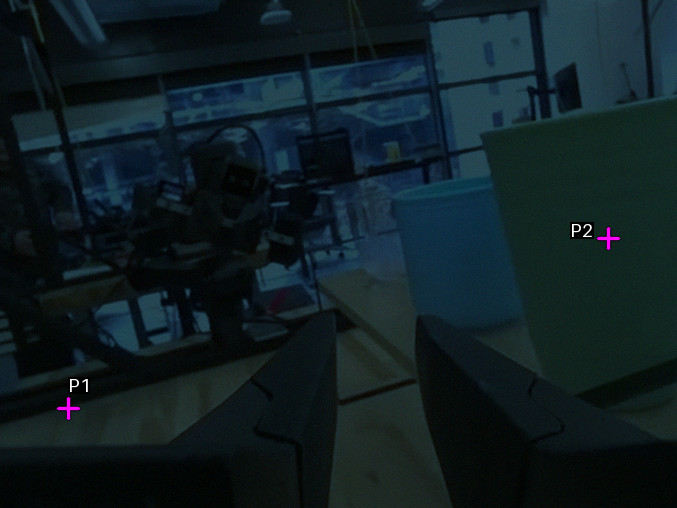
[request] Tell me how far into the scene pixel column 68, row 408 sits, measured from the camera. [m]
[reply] 0.70 m
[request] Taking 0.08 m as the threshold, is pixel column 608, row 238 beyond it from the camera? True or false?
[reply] true
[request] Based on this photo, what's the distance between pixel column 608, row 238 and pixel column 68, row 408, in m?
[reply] 0.74 m
